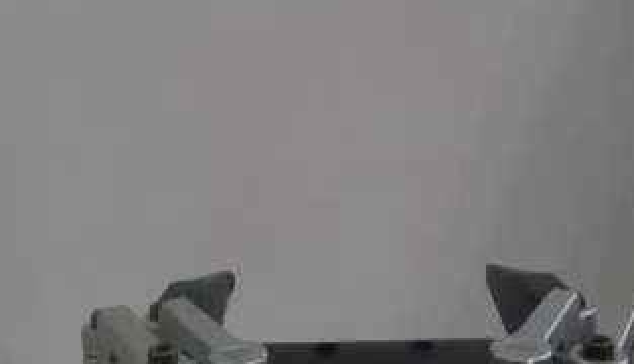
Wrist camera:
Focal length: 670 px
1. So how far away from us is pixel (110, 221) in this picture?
Roughly 21.4in.
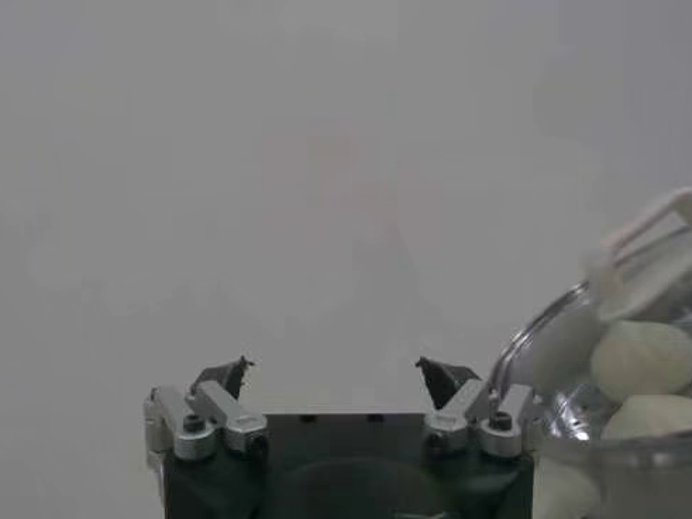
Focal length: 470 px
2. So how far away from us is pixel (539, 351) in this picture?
Roughly 15.5in.
